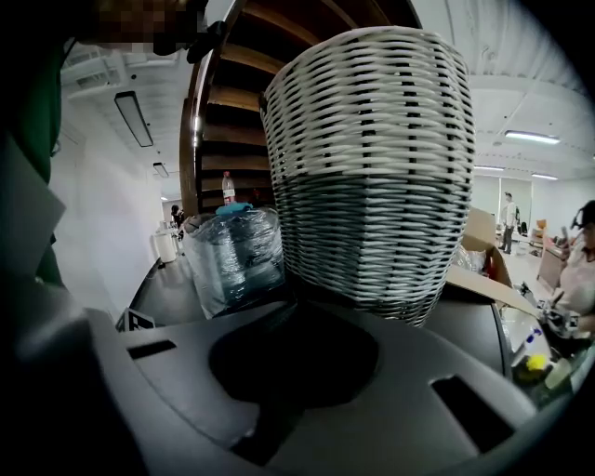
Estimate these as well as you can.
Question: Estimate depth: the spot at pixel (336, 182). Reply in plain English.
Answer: Measured from the camera, the spot at pixel (336, 182) is 13.1 cm away.

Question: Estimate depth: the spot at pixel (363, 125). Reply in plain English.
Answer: Measured from the camera, the spot at pixel (363, 125) is 9.5 cm away.

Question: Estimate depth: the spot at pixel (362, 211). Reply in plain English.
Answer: Measured from the camera, the spot at pixel (362, 211) is 12.7 cm away.

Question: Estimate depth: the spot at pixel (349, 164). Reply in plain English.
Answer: Measured from the camera, the spot at pixel (349, 164) is 11.6 cm away.

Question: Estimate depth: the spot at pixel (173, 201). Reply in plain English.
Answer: Measured from the camera, the spot at pixel (173, 201) is 398.3 cm away.

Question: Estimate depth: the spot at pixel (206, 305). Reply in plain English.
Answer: Measured from the camera, the spot at pixel (206, 305) is 65.2 cm away.

